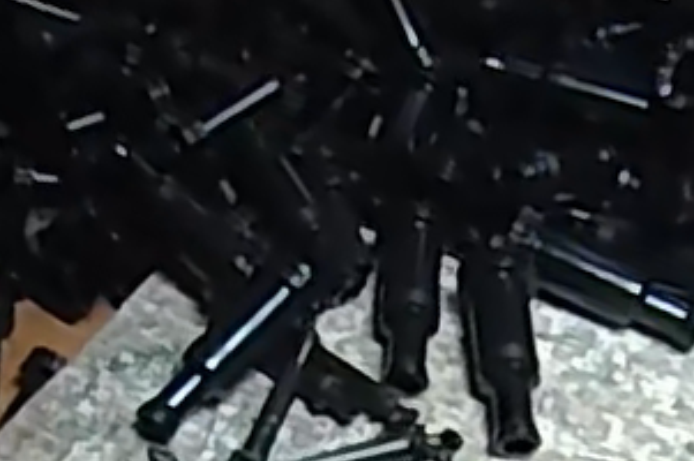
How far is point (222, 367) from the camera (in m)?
0.409
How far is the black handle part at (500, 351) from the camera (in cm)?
42.0
